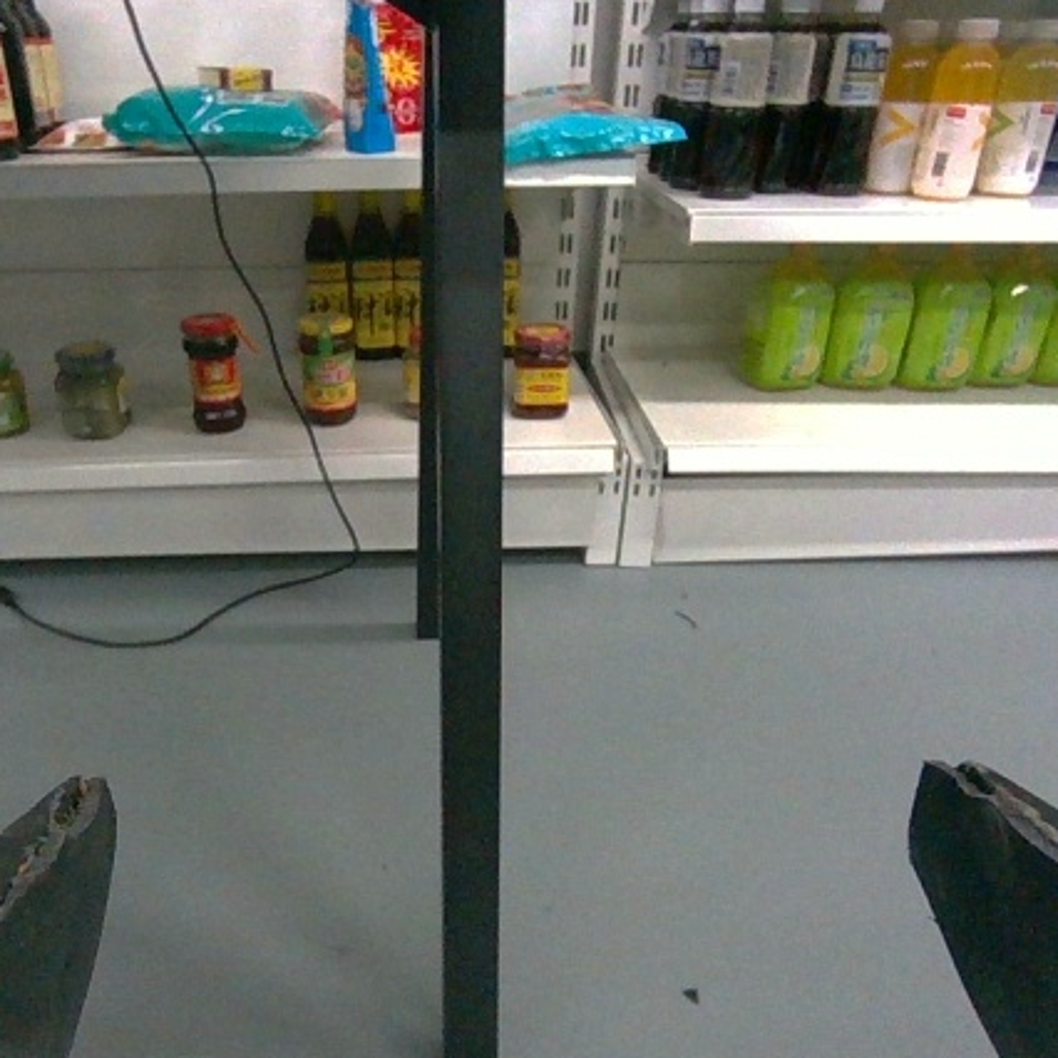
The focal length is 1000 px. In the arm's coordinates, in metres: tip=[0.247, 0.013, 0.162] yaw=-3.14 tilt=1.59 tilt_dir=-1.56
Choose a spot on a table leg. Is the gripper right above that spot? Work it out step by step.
Table leg: pixel (468, 535)
Spot straight below the gripper: below the picture
Offset right in the picture: about 0.010 m
Offset up in the picture: about 0.410 m
Picture right, in the arm's axes = (cos(yaw), sin(yaw)) = (cos(-3.14), sin(-3.14)) = (-1.000, -0.002)
Picture up, in the arm's axes = (-sin(yaw), cos(yaw)) = (0.002, -1.000)
Move = offset right * picture right + offset up * picture up = 0.010 * (-1.000, -0.002) + 0.410 * (0.002, -1.000) = (-0.009, -0.410) m
Target = tip + move = (0.247, 0.013) + (-0.009, -0.410) = (0.238, -0.397) m
Distance to move = sqrt((-0.009)^2 + (-0.410)^2) = 0.410 m
Lined up (within 0.02 m)? 0.410 >= 0.02, so no
